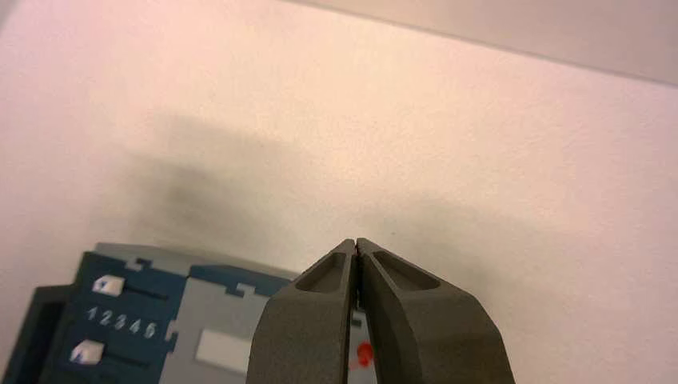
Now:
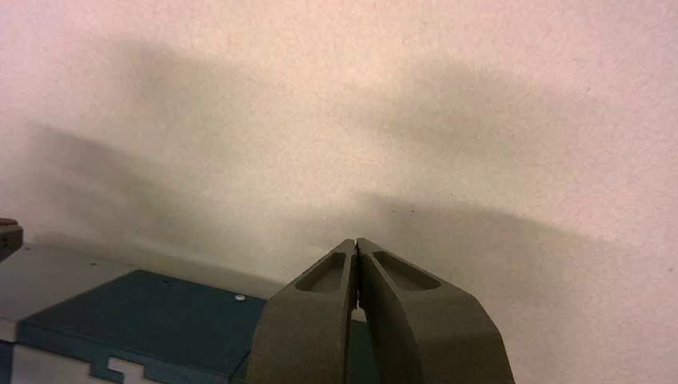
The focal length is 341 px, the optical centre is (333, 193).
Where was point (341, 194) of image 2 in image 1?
[353, 221]
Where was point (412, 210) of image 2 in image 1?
[394, 232]
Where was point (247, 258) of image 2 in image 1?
[294, 260]
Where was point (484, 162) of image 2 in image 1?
[433, 205]
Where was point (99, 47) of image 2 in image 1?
[219, 138]
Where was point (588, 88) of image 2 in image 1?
[485, 167]
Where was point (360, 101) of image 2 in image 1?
[365, 171]
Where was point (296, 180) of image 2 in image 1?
[327, 213]
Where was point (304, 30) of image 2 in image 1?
[335, 134]
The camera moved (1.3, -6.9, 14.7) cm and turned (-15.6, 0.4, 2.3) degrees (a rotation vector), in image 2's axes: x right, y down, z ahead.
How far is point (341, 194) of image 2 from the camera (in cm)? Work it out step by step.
In image 1: (353, 221)
Lens distortion: small
With the camera's turn undone = (353, 221) rotated by (15.6, -0.4, -2.3) degrees = (350, 127)
Shift in y = 127 − 194 = -67 px
Pixels from centre = 127 − 193 = -66 px
Depth = (focal length × move down − pixels from centre × move ahead) ÷ shift = (341 × (-6.9) − (-66) × 14.7) ÷ (-67) = (-2352.9 − (-970.2)) ÷ (-67) = -1382.7 ÷ (-67) = 20.6 cm
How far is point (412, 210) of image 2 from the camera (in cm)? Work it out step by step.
In image 1: (394, 232)
Lens distortion: small
With the camera's turn undone = (394, 232) rotated by (15.6, -0.4, -2.3) degrees = (392, 136)
Shift in y = 136 − 210 = -74 px
Pixels from centre = 136 − 193 = -57 px
Depth = (focal length × move down − pixels from centre × move ahead) ÷ shift = (341 × (-6.9) − (-57) × 14.7) ÷ (-74) = (-2352.9 − (-837.9)) ÷ (-74) = -1515 ÷ (-74) = 20.5 cm
